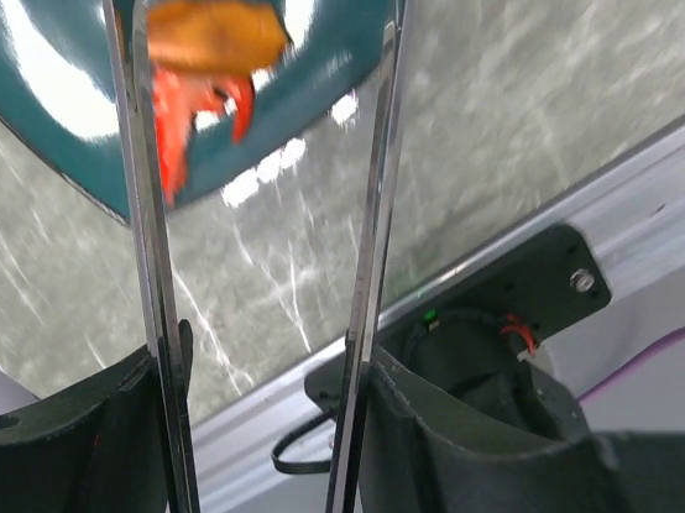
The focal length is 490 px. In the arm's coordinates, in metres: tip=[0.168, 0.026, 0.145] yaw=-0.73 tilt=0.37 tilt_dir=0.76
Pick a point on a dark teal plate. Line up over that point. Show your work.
Dark teal plate: pixel (24, 41)
Where the gripper would land: (272, 190)
Gap right in the picture ~ -0.108 m
Gap up in the picture ~ 0.076 m
Picture right, in the arm's axes = (cos(yaw), sin(yaw)) = (cos(-0.73), sin(-0.73)) = (0.745, -0.667)
Picture up, in the arm's axes = (-sin(yaw), cos(yaw)) = (0.667, 0.745)
Move = gap right * picture right + gap up * picture up = -0.108 * (0.745, -0.667) + 0.076 * (0.667, 0.745) = (-0.030, 0.129) m
Target = tip + move = (0.168, 0.026) + (-0.030, 0.129) = (0.138, 0.155) m
Distance to move = sqrt((-0.030)**2 + 0.129**2) = 0.132 m
Lined up to begin with (within 0.02 m)? 0.132 >= 0.02, so no
